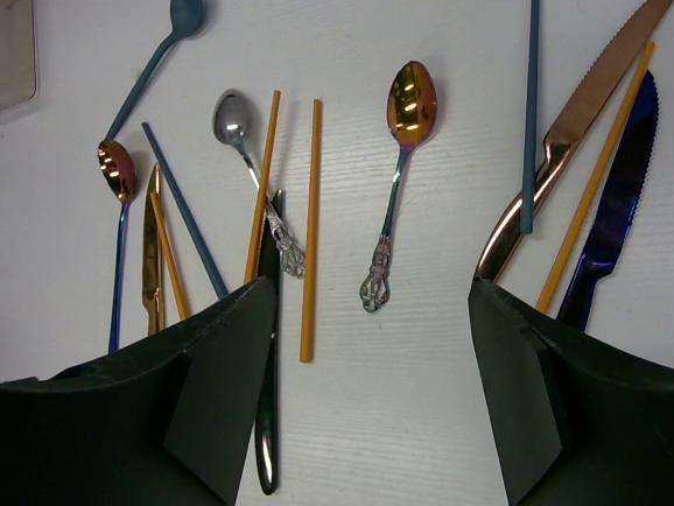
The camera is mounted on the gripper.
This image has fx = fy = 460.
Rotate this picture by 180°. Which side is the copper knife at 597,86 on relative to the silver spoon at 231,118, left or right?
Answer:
left
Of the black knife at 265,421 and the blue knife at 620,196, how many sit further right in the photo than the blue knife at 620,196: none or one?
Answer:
none
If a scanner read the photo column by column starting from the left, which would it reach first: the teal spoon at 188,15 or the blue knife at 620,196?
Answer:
the teal spoon
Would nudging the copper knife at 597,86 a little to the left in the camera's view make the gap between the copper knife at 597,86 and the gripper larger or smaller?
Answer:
smaller
